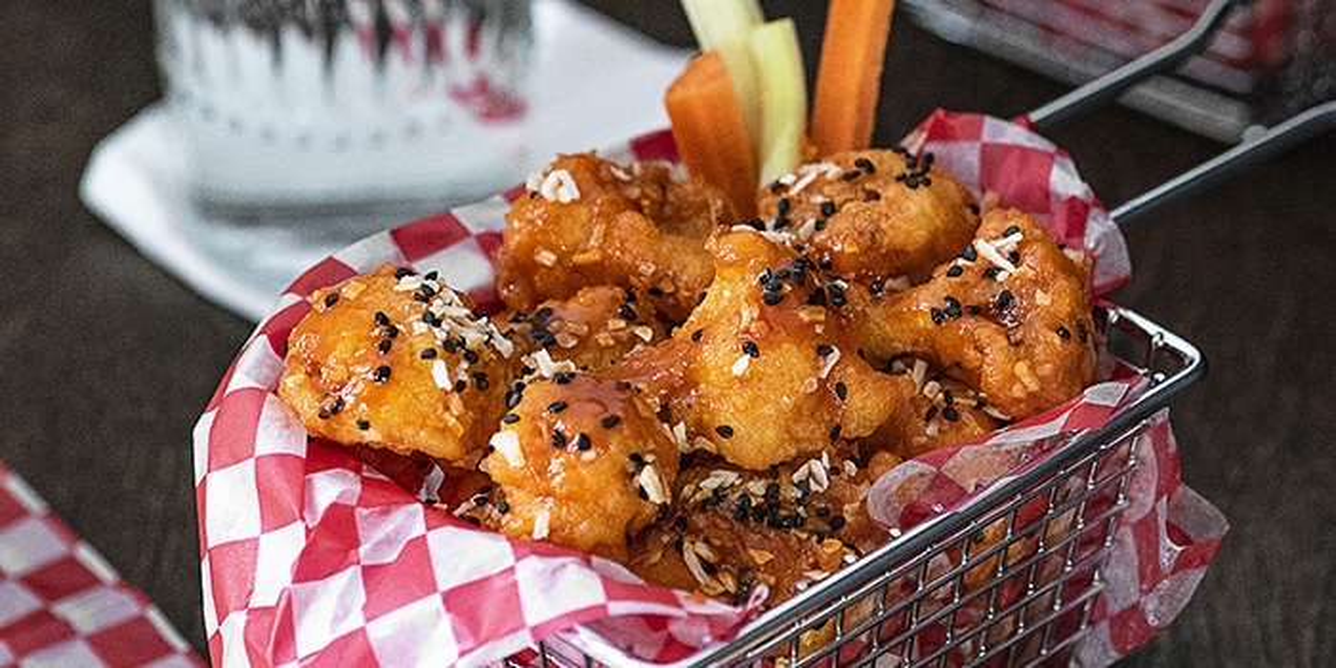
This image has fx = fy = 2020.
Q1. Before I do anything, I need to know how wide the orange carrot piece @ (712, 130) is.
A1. around 1.5 centimeters

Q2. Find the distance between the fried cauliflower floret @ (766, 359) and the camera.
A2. around 36.6 centimeters

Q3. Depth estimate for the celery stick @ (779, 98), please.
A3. around 44.3 centimeters

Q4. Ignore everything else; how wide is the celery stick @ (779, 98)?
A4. around 1.0 centimeters

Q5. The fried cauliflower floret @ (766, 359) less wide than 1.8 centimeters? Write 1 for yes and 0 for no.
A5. 0

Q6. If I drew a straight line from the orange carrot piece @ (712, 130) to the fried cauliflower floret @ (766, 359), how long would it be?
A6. around 8.6 centimeters

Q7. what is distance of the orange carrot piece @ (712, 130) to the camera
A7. around 43.6 centimeters

